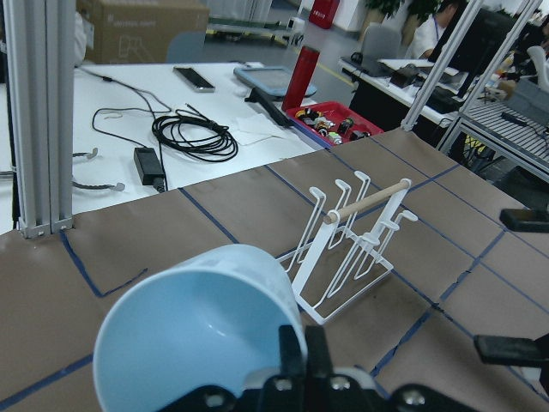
Input: How far does point (324, 101) lie from the point of view of this shot in cm? Round it. Leave out the unit.
Output: 149
Input: Say the depth of point (382, 281). Answer in cm. Round it. Leave out the unit.
Output: 75
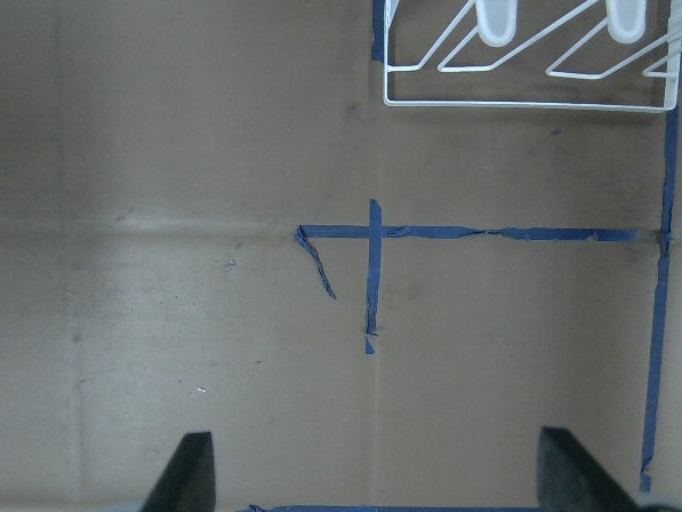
Input: How far does point (290, 87) lie from the point of view of this shot in cm? Round it. Leave out the unit.
Output: 42
Input: Say the depth of point (199, 148). Answer in cm. Round it. Leave out the unit.
Output: 42
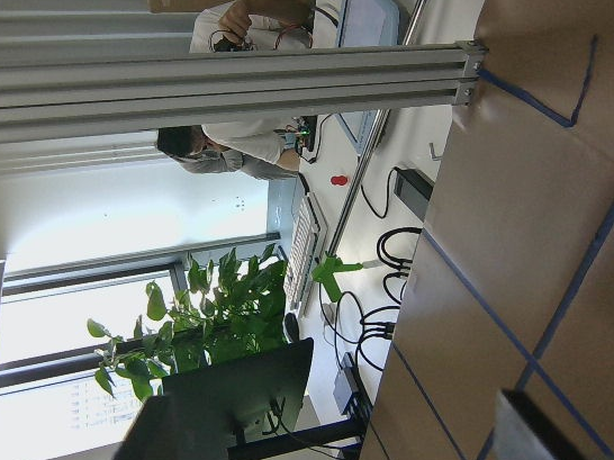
Input: How far does point (250, 90) lie from the point of view of this shot in cm? Round it. Leave out the unit.
Output: 49
Input: Say the depth of point (477, 272). Answer in cm. Round it. Leave out the unit.
Output: 64
